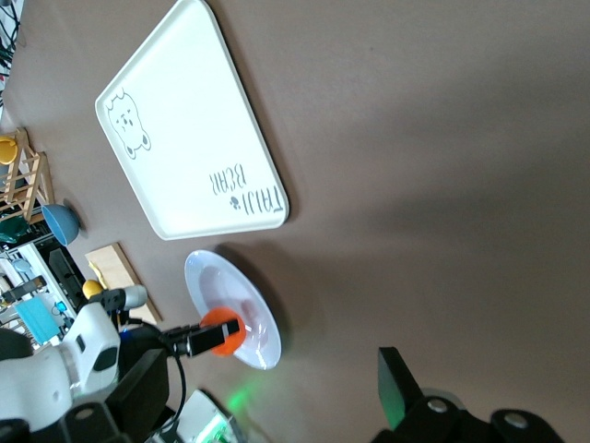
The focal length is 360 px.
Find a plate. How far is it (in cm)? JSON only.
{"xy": [216, 283], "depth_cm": 60.2}
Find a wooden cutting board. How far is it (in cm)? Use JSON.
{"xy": [109, 262], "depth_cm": 98.4}
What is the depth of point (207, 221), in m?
0.549
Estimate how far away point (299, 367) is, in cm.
56.9
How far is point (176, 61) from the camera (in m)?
0.432
